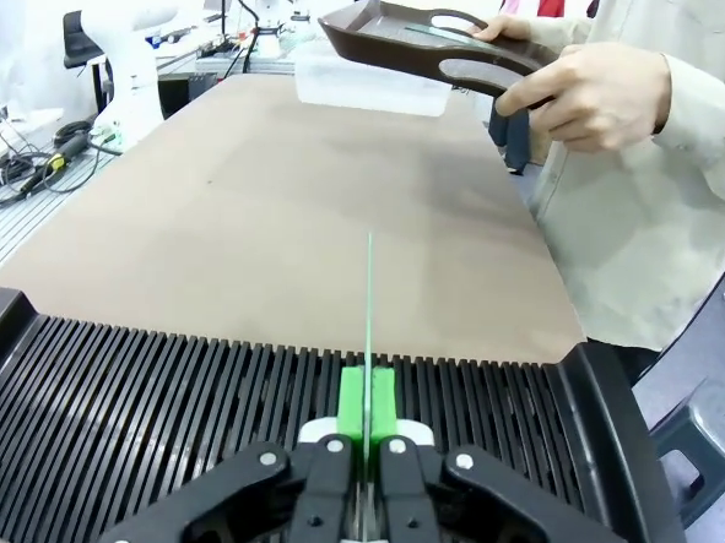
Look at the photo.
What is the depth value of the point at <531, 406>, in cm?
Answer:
Approximately 27.1 centimeters.
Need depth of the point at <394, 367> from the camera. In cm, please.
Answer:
Somewhere near 29.0 centimeters.
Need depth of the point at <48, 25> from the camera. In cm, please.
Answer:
Around 218.3 centimeters.
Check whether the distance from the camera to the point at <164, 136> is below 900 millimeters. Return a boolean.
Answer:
true
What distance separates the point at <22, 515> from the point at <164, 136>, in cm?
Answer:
62.7 centimeters
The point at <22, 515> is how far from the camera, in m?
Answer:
It's roughly 0.165 meters from the lens.
